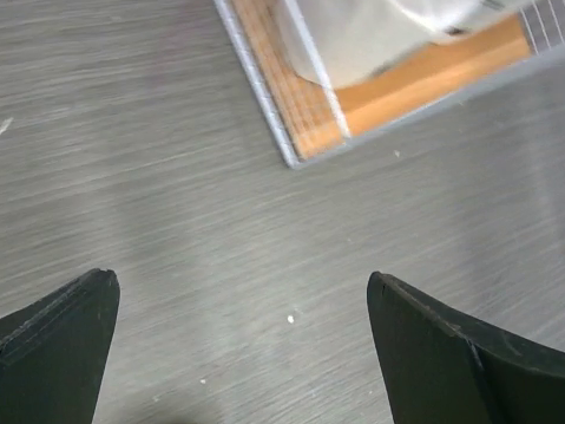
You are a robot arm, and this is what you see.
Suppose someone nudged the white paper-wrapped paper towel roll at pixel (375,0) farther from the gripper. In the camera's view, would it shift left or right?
right
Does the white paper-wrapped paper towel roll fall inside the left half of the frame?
no
